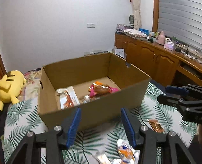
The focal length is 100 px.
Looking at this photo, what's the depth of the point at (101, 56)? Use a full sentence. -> In this image, the depth of the point at (101, 56) is roughly 42.1 cm.
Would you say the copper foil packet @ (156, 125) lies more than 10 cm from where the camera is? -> Yes.
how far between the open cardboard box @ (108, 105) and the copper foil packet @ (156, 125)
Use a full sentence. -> From the open cardboard box @ (108, 105) to the copper foil packet @ (156, 125) it is 17.0 cm.
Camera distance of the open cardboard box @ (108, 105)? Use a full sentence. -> The z-distance from the camera to the open cardboard box @ (108, 105) is 23.4 cm.
